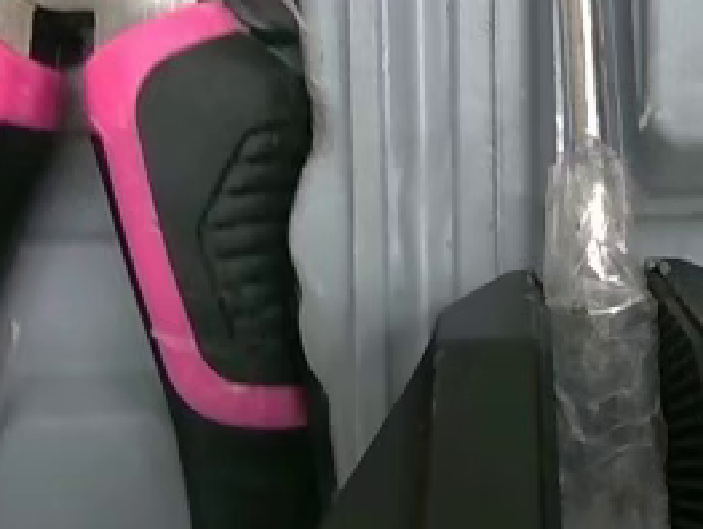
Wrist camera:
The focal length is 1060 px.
[request] distance from camera to the pliers at <159, 145>?
A) 11.0 cm
B) 21.7 cm
[reply] A
[request] Could you estimate how far the surface at <592, 524> is from the camera?
A) 17.7 cm
B) 9.7 cm
[reply] B
[request] Tell me how far it is between the pliers at <159, 145> and the surface at <137, 25>.
[reply] 1.3 cm
[request] how far apart the surface at <38, 399> and the surface at <287, 158>
A) 3.8 cm
B) 1.7 cm
[reply] A
[request] how far is it the surface at <530, 73> to the surface at <9, 244>
A) 3.5 cm
B) 5.9 cm
[reply] B
[request] Looking at this photo, what's the depth of the surface at <255, 380>?
A) 5.8 cm
B) 3.0 cm
C) 21.4 cm
D) 11.2 cm
[reply] D
